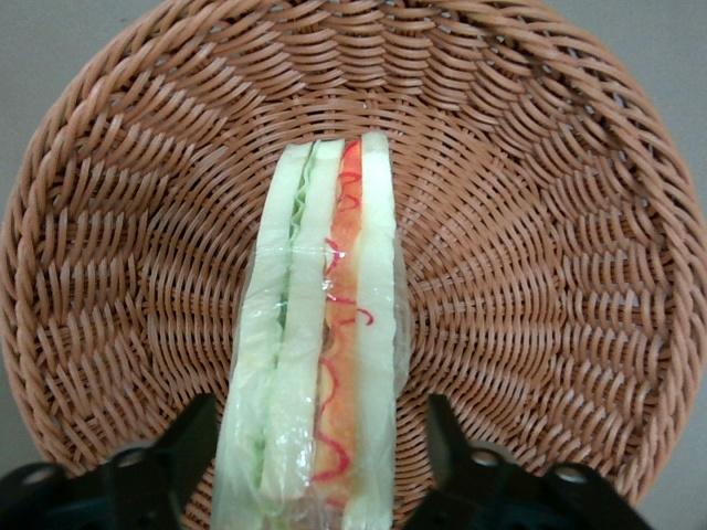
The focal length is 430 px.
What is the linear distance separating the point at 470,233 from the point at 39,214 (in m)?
0.186

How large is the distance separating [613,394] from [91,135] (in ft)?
0.820

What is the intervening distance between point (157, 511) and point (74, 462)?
0.146m

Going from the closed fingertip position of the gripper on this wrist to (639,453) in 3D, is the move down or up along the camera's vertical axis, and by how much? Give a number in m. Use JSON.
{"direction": "down", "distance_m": 0.026}

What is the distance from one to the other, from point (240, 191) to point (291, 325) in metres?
0.102

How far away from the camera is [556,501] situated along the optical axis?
9.6cm

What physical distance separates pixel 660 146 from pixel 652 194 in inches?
0.70

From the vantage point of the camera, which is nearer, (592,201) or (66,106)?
(66,106)

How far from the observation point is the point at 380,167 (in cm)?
16.3

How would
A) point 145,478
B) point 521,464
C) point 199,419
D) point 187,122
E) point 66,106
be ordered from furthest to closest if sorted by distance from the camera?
1. point 521,464
2. point 187,122
3. point 66,106
4. point 199,419
5. point 145,478

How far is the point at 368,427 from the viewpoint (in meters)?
0.119

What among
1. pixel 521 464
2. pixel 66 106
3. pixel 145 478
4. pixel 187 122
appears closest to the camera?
pixel 145 478

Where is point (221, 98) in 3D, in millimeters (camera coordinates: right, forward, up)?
(-59, 186, 75)

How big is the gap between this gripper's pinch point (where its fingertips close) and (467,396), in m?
0.096

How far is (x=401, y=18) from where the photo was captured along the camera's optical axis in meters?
0.163

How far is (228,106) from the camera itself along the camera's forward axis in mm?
191

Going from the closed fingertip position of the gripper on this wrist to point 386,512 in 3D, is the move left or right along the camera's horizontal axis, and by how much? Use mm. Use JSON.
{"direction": "right", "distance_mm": 20}

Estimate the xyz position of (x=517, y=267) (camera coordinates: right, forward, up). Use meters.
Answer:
(0.079, 0.211, 0.001)

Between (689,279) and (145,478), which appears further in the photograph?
(689,279)

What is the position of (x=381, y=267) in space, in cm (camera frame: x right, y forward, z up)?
(0.8, 14.3, 0.1)

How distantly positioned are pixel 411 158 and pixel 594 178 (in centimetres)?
7.9

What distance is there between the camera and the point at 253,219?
211mm

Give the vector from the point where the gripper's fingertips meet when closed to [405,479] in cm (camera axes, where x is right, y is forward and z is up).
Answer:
(3.9, 7.2, -6.3)

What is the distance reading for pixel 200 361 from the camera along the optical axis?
225 mm

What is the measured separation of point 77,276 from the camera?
191 mm

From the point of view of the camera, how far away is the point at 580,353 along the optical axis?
21.1cm

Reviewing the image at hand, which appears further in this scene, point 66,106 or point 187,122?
point 187,122
